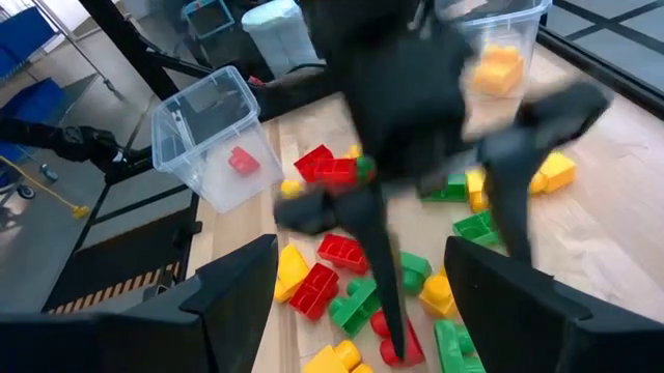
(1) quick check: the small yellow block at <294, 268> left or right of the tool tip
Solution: Hmm, left.
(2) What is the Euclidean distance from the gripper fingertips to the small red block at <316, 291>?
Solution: roughly 31.4 cm
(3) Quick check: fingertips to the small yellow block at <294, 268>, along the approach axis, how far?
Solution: Roughly 28.0 cm ahead of the tips.
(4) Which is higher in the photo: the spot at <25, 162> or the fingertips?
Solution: In the photo, the spot at <25, 162> appears higher than the fingertips.
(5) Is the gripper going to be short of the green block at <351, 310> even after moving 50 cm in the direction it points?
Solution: No
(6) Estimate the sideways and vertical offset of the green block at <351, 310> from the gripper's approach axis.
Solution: Shift 0.9 cm to the right and 20.6 cm down.
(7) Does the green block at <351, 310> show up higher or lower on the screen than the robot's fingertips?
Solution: In the picture, the green block at <351, 310> appears lower than the robot's fingertips.
